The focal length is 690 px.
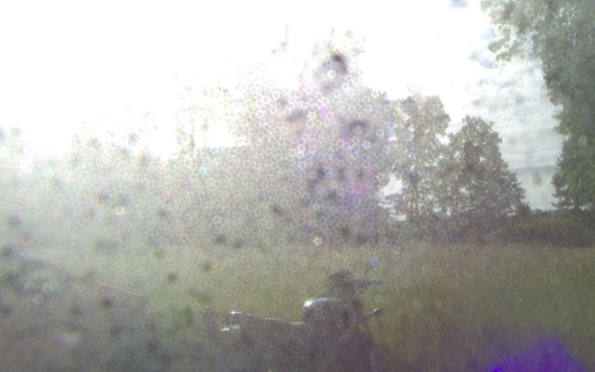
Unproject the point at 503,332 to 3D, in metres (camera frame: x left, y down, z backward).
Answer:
(-2.14, 1.47, -6.87)

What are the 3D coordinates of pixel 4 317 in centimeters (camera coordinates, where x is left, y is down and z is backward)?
(296, 132, -760)

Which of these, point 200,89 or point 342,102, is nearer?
point 200,89

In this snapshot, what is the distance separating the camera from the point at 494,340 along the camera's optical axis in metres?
6.86

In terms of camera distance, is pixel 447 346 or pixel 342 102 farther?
pixel 342 102

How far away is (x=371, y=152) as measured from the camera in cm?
5614

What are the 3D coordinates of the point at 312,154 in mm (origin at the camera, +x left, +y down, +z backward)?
(-1368, -2460, -57149)

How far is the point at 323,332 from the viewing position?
5503 mm

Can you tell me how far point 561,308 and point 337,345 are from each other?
288cm

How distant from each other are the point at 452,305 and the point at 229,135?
213 feet

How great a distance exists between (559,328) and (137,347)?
203 inches

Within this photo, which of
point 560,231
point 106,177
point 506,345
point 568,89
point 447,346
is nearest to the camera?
point 506,345

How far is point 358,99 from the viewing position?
53.2 metres

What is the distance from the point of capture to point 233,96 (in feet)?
196

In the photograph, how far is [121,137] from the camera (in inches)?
3143

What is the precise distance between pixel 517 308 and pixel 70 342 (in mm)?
5002

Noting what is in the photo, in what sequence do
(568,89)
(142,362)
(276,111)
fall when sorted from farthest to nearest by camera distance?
(276,111), (568,89), (142,362)

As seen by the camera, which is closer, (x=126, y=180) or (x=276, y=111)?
(x=276, y=111)

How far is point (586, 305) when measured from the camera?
6615 mm

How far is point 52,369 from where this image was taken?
876cm

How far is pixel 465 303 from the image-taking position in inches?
289

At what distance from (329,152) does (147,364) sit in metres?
55.0

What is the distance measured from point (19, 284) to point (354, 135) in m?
50.0
